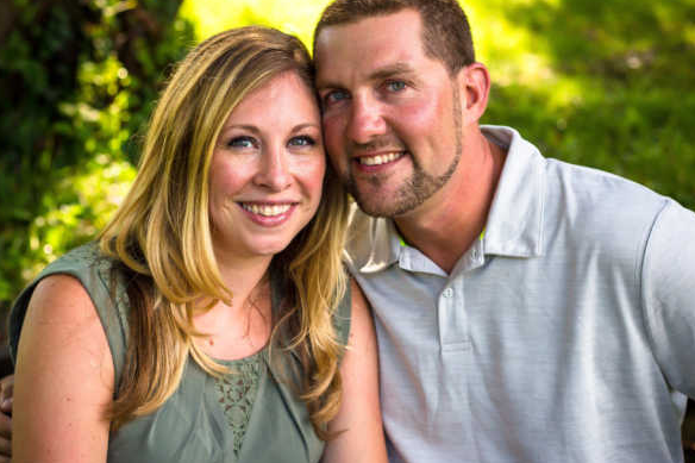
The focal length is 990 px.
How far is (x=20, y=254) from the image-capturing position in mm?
4778

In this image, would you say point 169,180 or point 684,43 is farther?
point 684,43

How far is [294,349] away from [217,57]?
2.47 ft

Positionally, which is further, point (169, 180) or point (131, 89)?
point (131, 89)

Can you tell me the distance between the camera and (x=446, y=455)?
2.54m

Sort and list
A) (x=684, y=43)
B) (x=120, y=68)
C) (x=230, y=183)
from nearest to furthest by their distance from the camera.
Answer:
(x=230, y=183) → (x=120, y=68) → (x=684, y=43)

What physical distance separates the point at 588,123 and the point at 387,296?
13.8 ft

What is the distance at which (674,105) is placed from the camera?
673cm

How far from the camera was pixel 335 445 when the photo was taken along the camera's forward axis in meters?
2.53

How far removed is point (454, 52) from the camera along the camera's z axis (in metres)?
2.54

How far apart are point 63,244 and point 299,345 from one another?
102 inches

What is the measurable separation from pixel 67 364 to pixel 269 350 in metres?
0.53

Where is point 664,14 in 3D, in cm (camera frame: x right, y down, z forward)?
(283, -193, 885)

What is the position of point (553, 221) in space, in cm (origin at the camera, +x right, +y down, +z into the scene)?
(51, -2, 244)

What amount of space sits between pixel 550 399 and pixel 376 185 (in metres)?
0.67

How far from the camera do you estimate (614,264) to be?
91.5 inches

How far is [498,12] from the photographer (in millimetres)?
8681

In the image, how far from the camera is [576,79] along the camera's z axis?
7386 millimetres

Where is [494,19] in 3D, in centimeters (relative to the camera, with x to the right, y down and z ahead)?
(127, -183, 853)

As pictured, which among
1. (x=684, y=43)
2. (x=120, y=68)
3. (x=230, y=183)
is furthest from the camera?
(x=684, y=43)

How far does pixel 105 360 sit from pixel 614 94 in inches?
217

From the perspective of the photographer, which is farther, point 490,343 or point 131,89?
point 131,89

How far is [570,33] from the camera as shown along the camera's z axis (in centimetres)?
850
